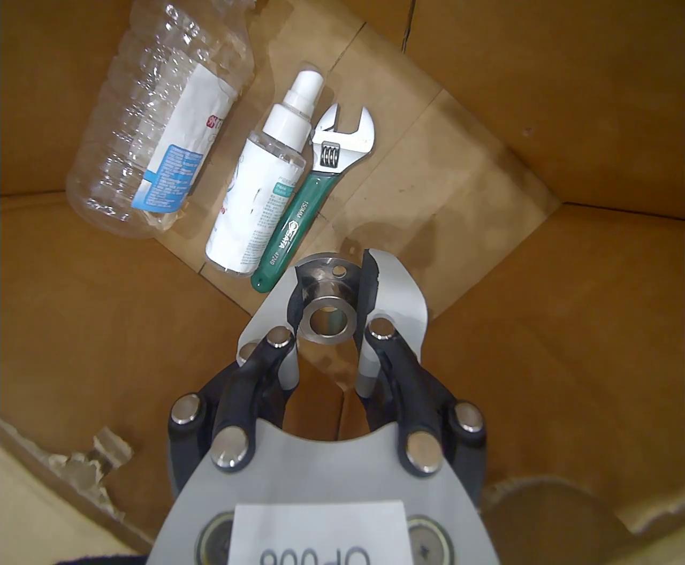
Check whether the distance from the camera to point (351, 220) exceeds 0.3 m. no
